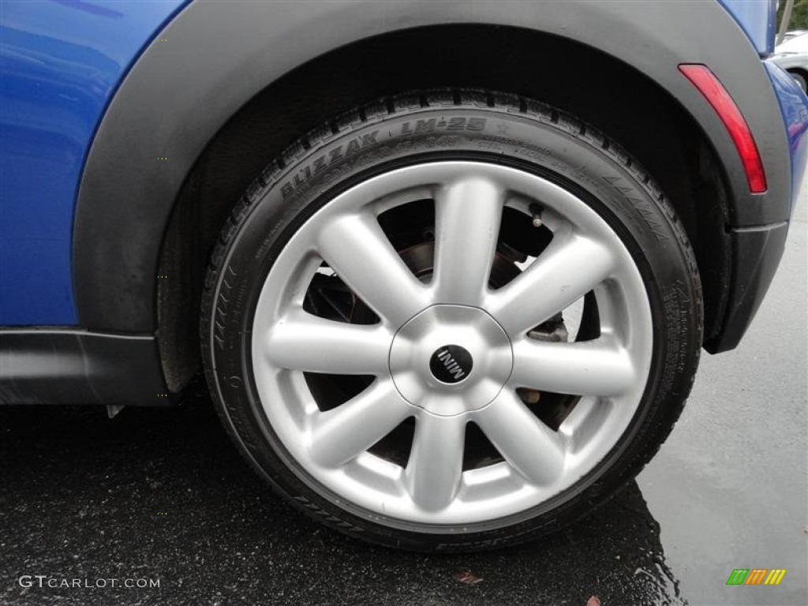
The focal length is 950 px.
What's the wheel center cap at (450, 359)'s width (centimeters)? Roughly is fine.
15 centimeters
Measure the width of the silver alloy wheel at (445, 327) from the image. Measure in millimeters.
483 millimeters
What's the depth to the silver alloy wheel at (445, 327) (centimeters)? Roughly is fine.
115 centimeters
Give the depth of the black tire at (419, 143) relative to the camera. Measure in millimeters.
1084 millimeters
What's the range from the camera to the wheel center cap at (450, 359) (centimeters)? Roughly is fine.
115 centimeters
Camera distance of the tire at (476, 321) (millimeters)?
1150 millimeters
